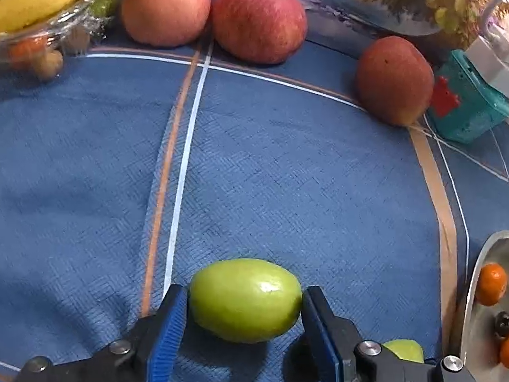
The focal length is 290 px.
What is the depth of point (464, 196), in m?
0.22
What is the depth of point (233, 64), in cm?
20.7
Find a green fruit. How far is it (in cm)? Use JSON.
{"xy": [246, 301], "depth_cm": 11.4}
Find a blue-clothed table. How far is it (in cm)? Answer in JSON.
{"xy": [47, 189], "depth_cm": 13.7}
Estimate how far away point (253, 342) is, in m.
0.12
